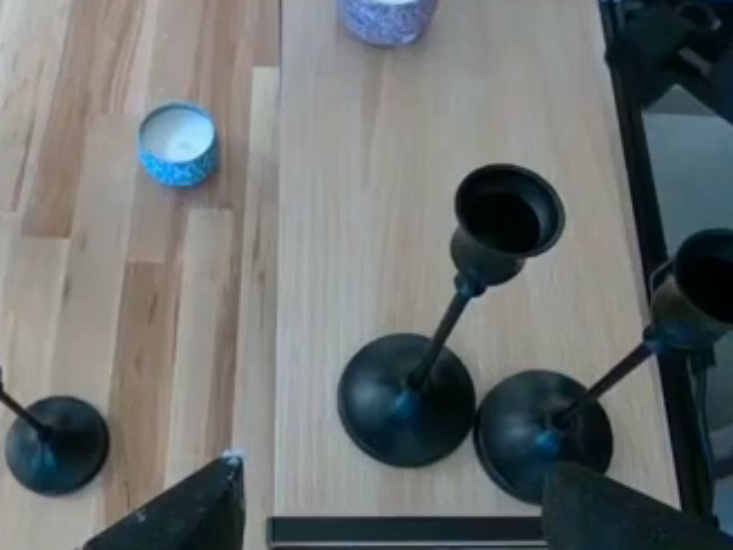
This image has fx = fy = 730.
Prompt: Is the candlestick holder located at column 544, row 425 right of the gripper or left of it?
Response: right

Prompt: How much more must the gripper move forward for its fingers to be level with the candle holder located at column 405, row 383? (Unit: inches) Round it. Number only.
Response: 9

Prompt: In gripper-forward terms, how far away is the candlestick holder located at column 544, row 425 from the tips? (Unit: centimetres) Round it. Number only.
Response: 22

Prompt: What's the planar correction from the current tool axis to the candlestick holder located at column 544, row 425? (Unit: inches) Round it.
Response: right: 4, down: 3

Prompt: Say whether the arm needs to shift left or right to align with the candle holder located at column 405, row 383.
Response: right

